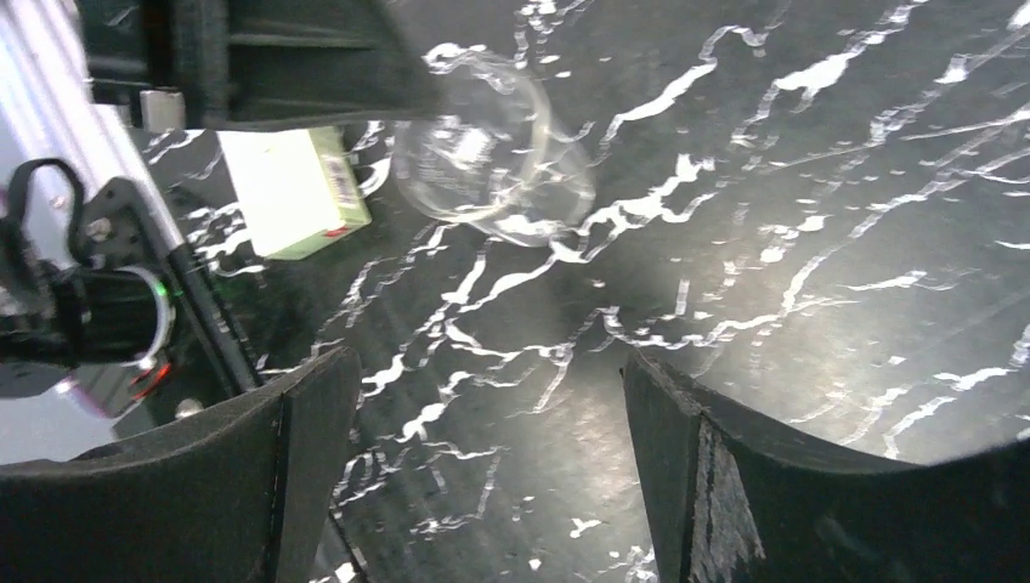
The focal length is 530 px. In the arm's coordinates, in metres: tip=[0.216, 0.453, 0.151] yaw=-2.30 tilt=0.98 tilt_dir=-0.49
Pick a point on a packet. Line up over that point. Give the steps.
Packet: pixel (304, 182)
Going straight down, the gripper lands at: (580, 345)
Offset right in the picture ~ -0.143 m
Offset up in the picture ~ 0.089 m
Picture right, in the arm's axes = (cos(yaw), sin(yaw)) = (cos(-2.30), sin(-2.30)) = (-0.666, -0.746)
Picture up, in the arm's axes = (-sin(yaw), cos(yaw)) = (0.746, -0.666)
Move = offset right * picture right + offset up * picture up = -0.143 * (-0.666, -0.746) + 0.089 * (0.746, -0.666) = (0.162, 0.047) m
Target = tip + move = (0.216, 0.453) + (0.162, 0.047) = (0.378, 0.500) m
Distance to move = sqrt(0.162**2 + 0.047**2) = 0.169 m
Lined up to begin with (within 0.02 m)? 0.169 >= 0.02, so no
